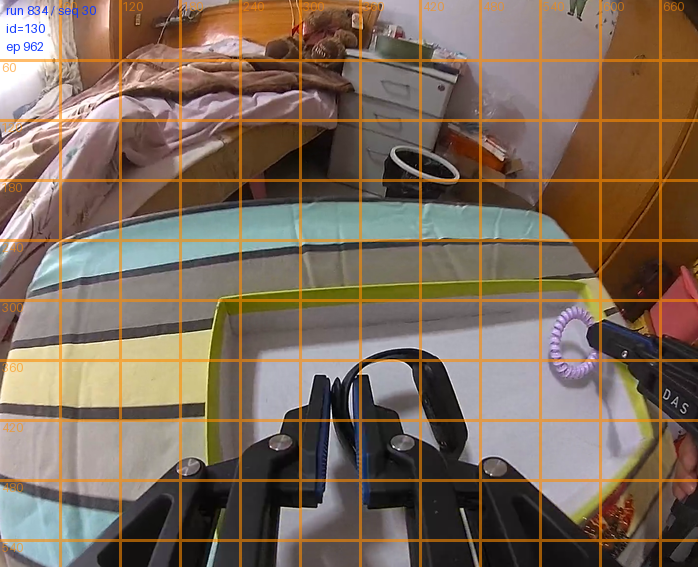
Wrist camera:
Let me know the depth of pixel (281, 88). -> About 76.6 centimeters.
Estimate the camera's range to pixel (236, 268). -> About 19.3 centimeters.
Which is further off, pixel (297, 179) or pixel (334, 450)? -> Pixel (297, 179).
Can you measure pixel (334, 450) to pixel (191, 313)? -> About 11.6 centimeters.
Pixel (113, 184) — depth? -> About 41.1 centimeters.
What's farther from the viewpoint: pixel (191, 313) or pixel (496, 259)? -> Pixel (496, 259).
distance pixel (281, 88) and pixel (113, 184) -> About 59.1 centimeters.
